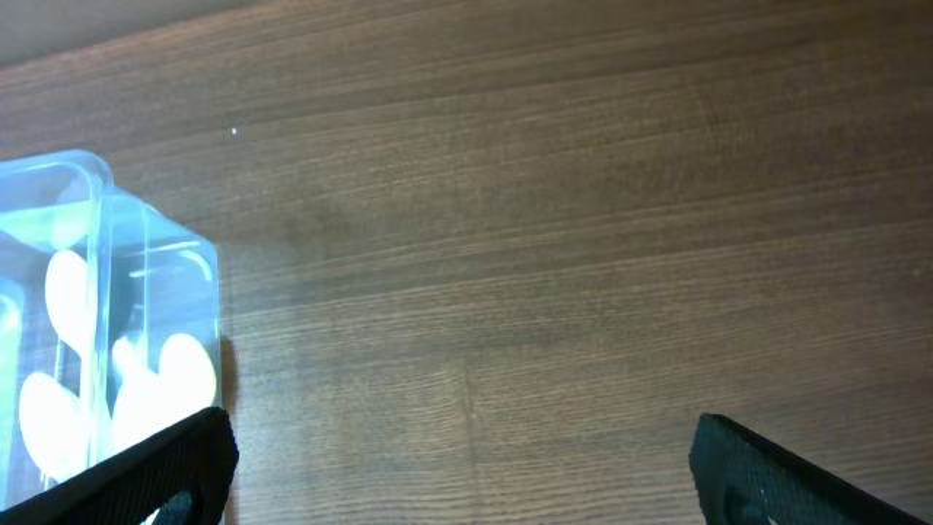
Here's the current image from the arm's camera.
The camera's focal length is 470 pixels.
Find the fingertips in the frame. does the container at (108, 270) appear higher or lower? higher
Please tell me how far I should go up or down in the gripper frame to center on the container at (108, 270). 56 millimetres down
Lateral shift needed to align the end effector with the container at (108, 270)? 223 millimetres to the left
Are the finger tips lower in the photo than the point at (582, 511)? no
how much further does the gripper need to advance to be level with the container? 191 millimetres
